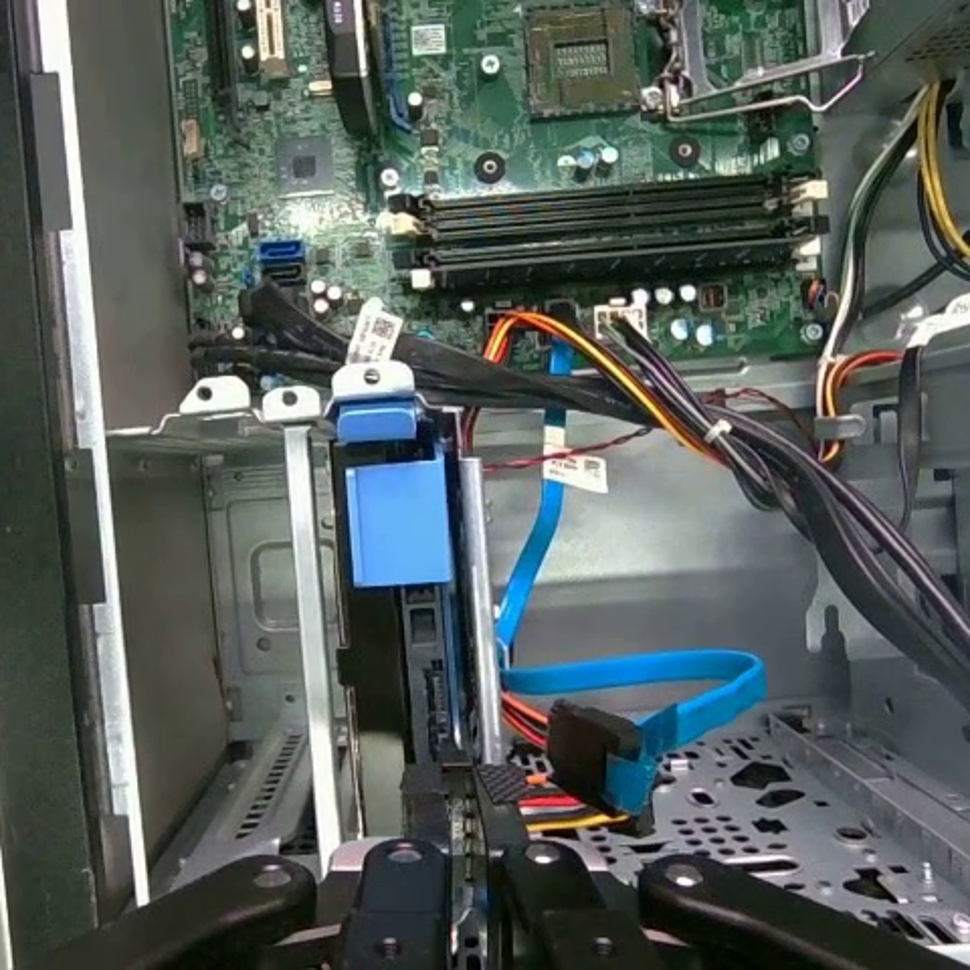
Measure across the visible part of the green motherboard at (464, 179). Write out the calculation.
Real span ~ 22.5 cm
Opposite edges: (182, 179), (772, 179)
Span in the image = 772 - 182 = 590 px
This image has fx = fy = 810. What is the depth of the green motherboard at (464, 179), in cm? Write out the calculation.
Distance = focal length * real span / span in the image = 810 * 22.5 / 590 = 30.9 cm
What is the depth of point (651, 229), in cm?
30.3
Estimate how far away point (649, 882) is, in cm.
10.6
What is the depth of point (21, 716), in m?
0.159
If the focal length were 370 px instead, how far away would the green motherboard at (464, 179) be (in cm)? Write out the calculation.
Distance = focal length * real span / span in the image = 370 * 22.5 / 590 = 14.1 cm
